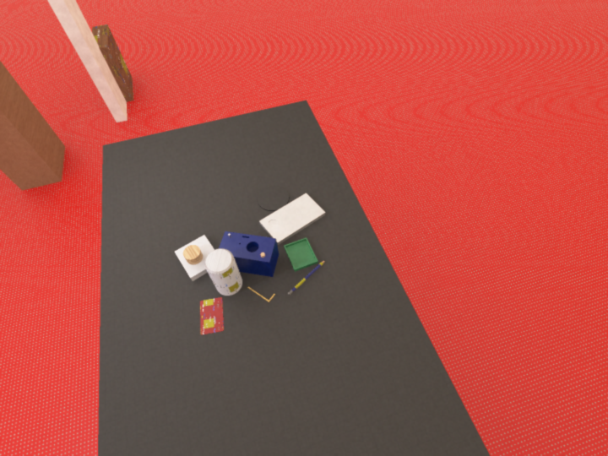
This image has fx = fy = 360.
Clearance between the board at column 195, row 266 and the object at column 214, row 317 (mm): 62 millimetres
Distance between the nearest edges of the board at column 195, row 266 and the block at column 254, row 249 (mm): 7 millimetres
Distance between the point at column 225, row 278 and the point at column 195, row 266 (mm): 145 millimetres
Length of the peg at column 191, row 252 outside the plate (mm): 28 millimetres
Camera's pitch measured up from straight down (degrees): 35 degrees
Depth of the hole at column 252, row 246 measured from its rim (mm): 23 millimetres
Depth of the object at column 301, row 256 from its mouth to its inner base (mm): 8 millimetres
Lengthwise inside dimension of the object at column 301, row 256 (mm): 73 millimetres
